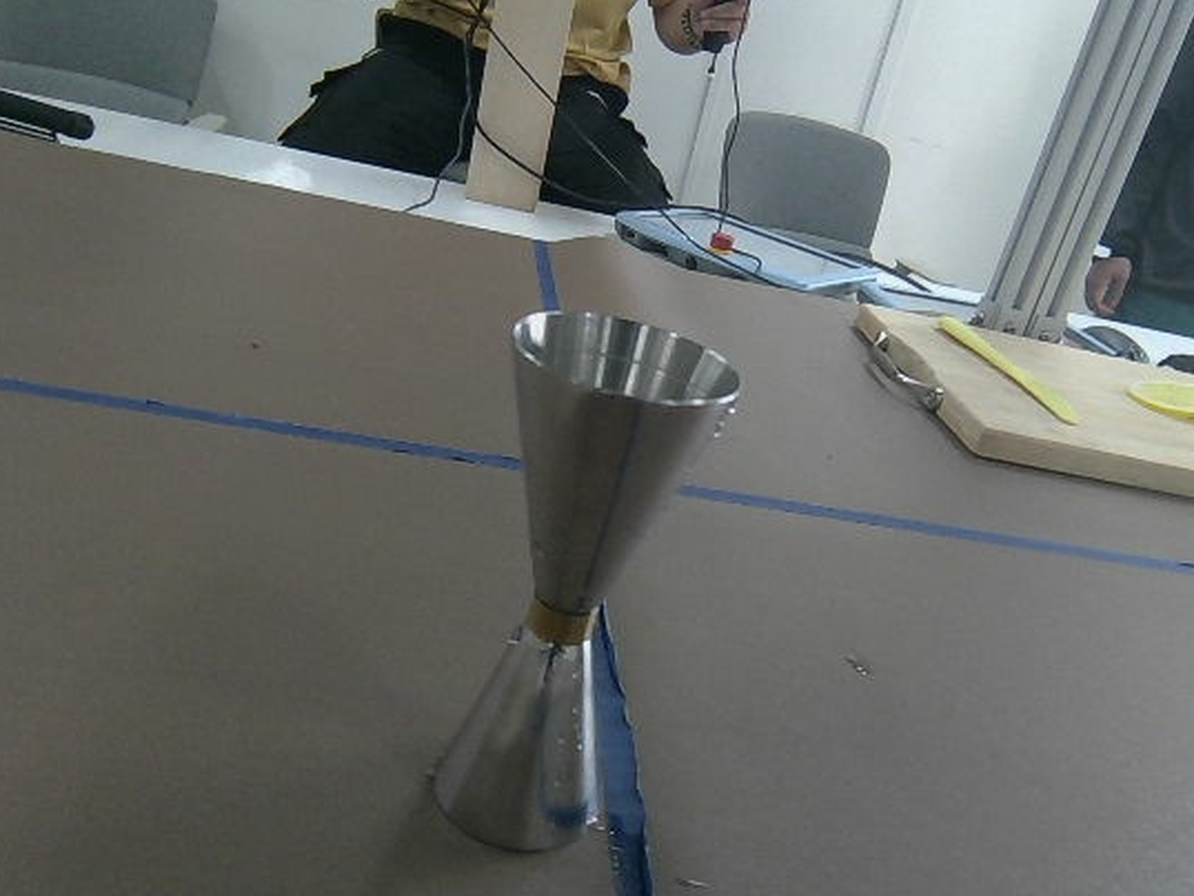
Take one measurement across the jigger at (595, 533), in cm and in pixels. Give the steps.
Real span ≈ 12.2 cm
Endpoints: (540, 847), (632, 323)
Apparent span = √((632 - 540)² + (847 - 323)²) = 532 px
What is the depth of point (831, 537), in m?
0.433
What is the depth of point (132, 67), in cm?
210.6
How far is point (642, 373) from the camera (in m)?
0.225
